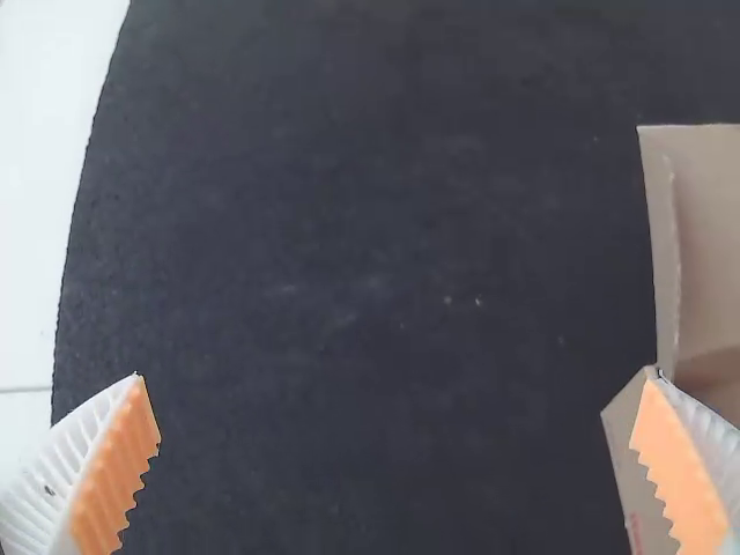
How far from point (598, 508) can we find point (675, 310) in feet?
0.50

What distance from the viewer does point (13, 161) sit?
49.7cm

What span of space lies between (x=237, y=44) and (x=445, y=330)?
35.3 centimetres

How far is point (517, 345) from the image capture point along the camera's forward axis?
41.5 cm

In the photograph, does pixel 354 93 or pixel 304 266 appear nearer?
pixel 304 266

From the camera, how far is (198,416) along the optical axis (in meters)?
0.39

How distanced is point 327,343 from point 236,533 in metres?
0.14

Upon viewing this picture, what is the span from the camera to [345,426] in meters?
0.39

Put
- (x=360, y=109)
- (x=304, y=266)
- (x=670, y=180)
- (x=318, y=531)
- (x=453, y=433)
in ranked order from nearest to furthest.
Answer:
(x=670, y=180)
(x=318, y=531)
(x=453, y=433)
(x=304, y=266)
(x=360, y=109)

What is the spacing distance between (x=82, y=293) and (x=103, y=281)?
20 millimetres

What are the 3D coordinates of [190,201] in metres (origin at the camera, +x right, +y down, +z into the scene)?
(-0.161, -0.067, 0.468)

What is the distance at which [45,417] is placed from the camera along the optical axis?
38.4cm

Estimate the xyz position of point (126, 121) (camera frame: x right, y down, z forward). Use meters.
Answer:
(-0.246, -0.151, 0.512)

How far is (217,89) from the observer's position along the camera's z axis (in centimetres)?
52.8

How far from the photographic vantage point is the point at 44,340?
0.41m

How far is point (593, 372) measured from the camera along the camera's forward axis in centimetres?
40.6

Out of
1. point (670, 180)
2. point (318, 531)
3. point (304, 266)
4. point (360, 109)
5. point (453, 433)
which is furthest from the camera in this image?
point (360, 109)

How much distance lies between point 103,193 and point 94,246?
2.07 inches

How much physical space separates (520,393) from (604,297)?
0.317 ft

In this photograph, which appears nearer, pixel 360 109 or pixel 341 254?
pixel 341 254

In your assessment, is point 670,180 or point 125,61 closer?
point 670,180

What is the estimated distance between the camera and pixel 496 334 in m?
0.42

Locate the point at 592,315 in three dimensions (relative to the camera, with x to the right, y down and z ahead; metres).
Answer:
(0.134, 0.018, 0.426)
